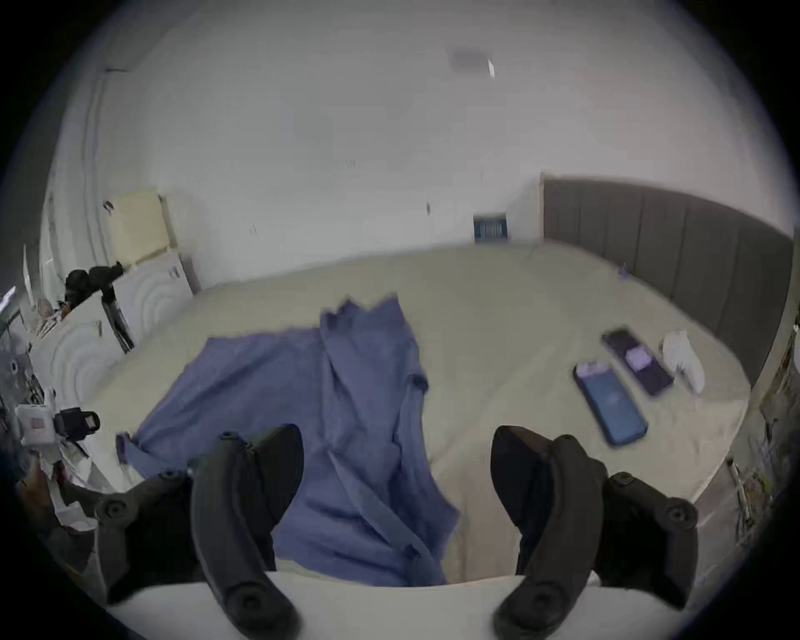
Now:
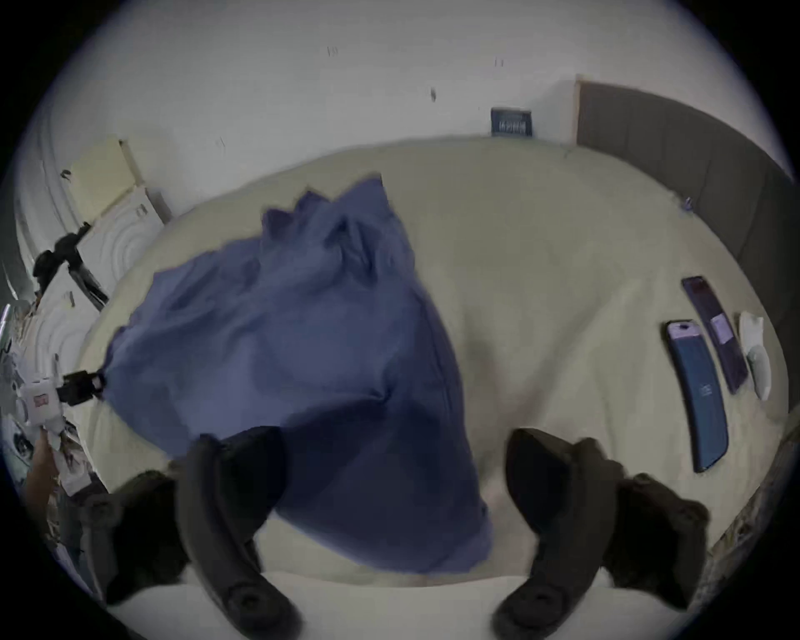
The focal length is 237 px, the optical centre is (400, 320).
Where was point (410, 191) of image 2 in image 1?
[415, 300]
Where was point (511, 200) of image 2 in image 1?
[478, 303]
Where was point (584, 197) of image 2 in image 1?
[530, 291]
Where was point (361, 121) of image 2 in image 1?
[372, 232]
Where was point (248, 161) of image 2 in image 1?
[276, 254]
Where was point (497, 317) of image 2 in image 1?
[464, 367]
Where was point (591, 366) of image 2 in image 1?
[514, 384]
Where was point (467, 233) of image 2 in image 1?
[450, 327]
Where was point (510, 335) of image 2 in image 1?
[470, 374]
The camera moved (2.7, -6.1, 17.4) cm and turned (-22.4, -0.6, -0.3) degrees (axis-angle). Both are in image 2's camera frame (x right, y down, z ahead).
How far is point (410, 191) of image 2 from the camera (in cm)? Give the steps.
Same point in image 1: (415, 300)
Lens distortion: too large to triangulate
Depth ~ 33.0 cm
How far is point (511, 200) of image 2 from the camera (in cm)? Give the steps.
Same point in image 1: (478, 303)
Lens distortion: too large to triangulate
Depth ~ 27.4 cm
